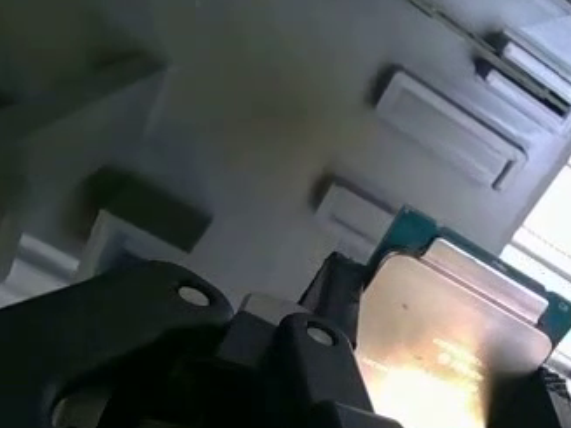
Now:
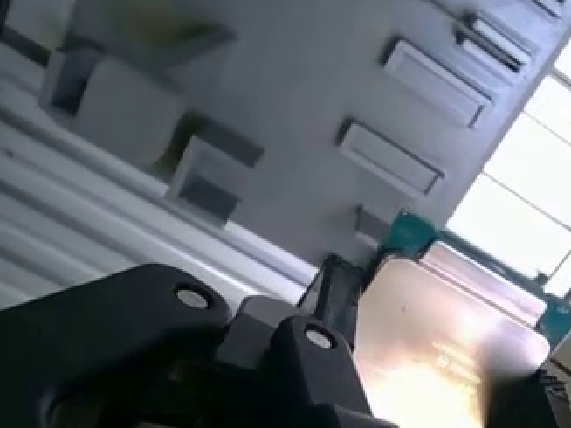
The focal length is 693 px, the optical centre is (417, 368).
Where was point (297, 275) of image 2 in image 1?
hidden
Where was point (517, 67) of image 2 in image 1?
[563, 108]
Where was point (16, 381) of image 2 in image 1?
on the gripper
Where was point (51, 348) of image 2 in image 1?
on the gripper
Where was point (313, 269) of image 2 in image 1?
hidden
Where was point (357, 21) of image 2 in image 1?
[336, 44]
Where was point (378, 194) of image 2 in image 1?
hidden
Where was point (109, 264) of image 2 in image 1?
hidden
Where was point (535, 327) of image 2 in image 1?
moved
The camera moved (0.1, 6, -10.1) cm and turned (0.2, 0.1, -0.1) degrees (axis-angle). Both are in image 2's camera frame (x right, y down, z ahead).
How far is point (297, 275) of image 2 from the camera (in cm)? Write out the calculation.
Same point in image 1: hidden, so can't triangulate
Estimated depth ≈ 42.6 cm
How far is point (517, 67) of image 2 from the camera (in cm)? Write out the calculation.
Same point in image 1: (563, 108)
Lens distortion: small
Without the rotation = (563, 108) rotated by (-0.2, -0.1, 0.1) degrees = (562, 111)
Shift in x = 562 - 517 = 45 px
Pixels from centre = 562 - 417 = 145 px
Depth = (focal length · move right - pixels from centre · move ahead) / shift = (693 · 0.1 - 145 · (-10.1)) / 45 = (69.3 - (-1464.5)) / 45 = 1533.8 / 45 = 34.1 cm
